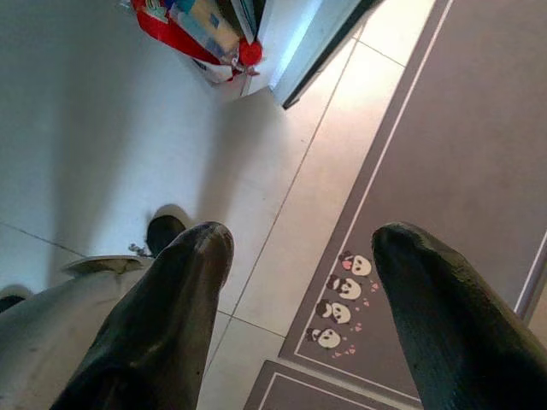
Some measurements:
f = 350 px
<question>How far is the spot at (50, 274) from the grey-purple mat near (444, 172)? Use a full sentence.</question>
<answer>The distance of the spot at (50, 274) from the grey-purple mat near (444, 172) is about 76.6 cm.</answer>
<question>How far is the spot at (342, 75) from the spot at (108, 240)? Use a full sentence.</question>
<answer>The distance of the spot at (342, 75) from the spot at (108, 240) is about 53.4 cm.</answer>
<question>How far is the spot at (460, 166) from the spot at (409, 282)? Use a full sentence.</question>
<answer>The distance of the spot at (460, 166) from the spot at (409, 282) is about 70.6 cm.</answer>
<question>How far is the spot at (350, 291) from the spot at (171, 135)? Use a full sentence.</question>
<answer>The distance of the spot at (350, 291) from the spot at (171, 135) is about 44.4 cm.</answer>
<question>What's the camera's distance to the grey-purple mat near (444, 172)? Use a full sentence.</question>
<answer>From the lens, the grey-purple mat near (444, 172) is about 69.0 cm away.</answer>
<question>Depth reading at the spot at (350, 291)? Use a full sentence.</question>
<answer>From the viewpoint of this photo, the spot at (350, 291) is 66.0 cm away.</answer>
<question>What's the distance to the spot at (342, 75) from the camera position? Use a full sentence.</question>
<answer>The range from the camera to the spot at (342, 75) is 66.4 cm.</answer>
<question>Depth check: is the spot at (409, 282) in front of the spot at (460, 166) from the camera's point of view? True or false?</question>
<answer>true</answer>
